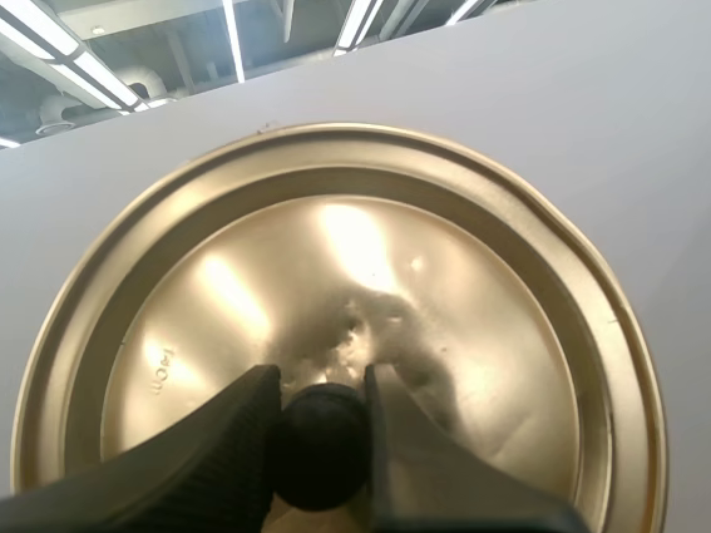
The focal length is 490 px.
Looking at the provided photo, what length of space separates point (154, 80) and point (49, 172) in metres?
2.573

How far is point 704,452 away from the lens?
2.008ft

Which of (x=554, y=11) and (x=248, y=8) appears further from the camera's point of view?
(x=248, y=8)

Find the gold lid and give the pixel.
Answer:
(342, 253)

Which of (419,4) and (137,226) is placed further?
(419,4)

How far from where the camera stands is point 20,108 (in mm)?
2516

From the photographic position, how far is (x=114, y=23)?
7.976 ft

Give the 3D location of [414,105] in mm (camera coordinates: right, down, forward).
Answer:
(61, -166, 500)

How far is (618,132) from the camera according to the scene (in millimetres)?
544

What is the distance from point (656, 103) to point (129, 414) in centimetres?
62.6

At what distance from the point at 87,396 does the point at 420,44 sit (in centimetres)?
46.6

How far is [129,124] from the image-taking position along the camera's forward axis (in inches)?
18.16

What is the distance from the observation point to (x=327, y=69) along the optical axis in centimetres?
48.5

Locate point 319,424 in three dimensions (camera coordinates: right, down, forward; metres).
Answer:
(-0.008, 0.037, 0.115)

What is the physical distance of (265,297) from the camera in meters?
0.146

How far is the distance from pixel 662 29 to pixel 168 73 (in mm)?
2688

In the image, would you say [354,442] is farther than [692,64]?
No

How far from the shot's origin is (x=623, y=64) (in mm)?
538
